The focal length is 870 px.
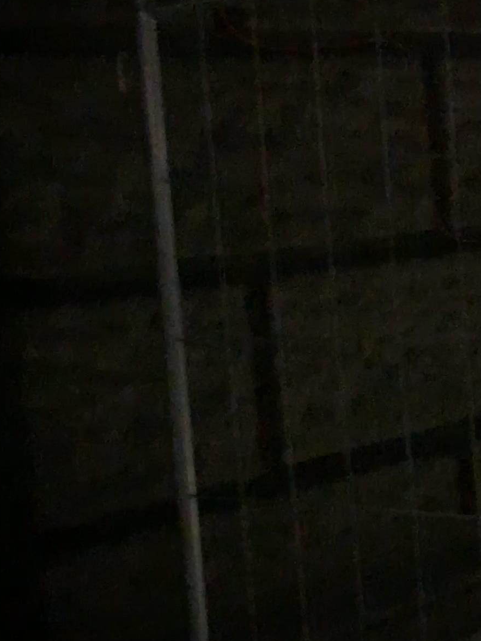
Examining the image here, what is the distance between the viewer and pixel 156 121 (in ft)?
5.06

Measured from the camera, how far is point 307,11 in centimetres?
202

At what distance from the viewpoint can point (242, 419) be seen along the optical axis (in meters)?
2.03

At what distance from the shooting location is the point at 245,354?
201 centimetres

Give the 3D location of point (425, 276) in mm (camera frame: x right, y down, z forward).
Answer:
(478, -113, 2242)

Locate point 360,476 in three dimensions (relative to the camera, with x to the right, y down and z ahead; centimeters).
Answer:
(30, 39, 219)

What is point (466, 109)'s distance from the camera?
2.27m

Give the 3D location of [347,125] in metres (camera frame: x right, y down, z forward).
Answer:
(0.26, -0.47, 2.07)

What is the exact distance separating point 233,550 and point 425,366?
0.68 metres

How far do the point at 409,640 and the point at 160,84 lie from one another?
150 centimetres

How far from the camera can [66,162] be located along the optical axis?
69.0 inches

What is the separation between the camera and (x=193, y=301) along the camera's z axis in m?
1.93

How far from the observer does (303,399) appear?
2.07 m

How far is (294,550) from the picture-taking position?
211cm
